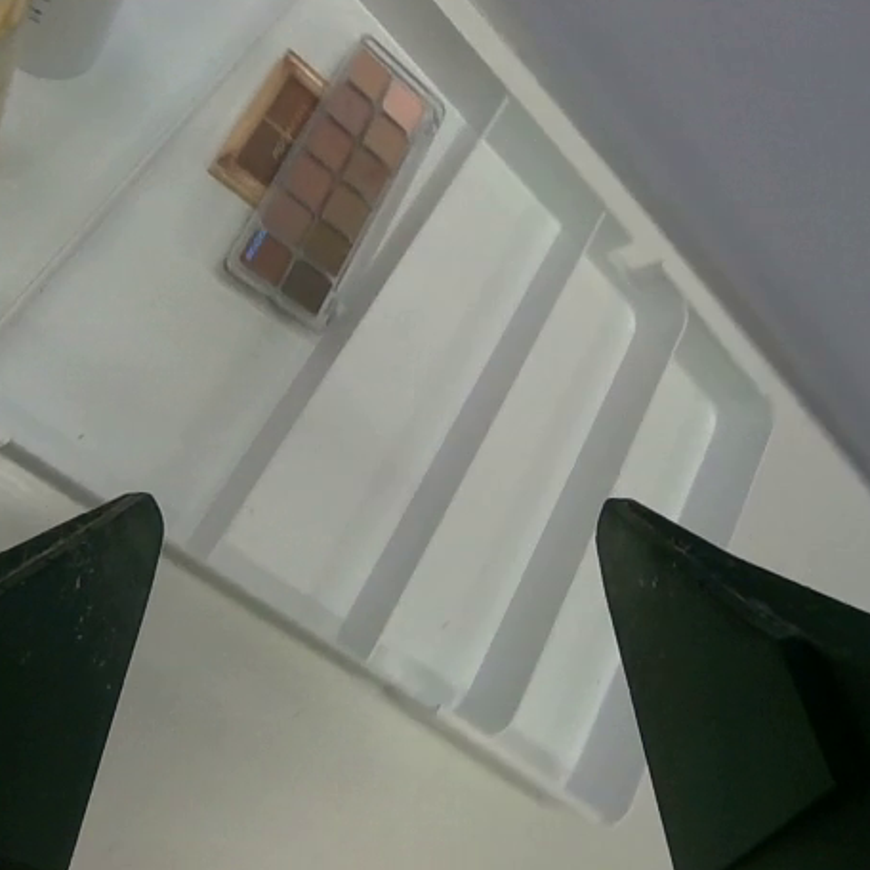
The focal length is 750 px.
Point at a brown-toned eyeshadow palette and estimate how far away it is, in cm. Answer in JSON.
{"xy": [378, 117], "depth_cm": 33.9}
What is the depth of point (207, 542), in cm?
29.6
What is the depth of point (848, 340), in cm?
52.9
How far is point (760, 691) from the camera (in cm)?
8.3
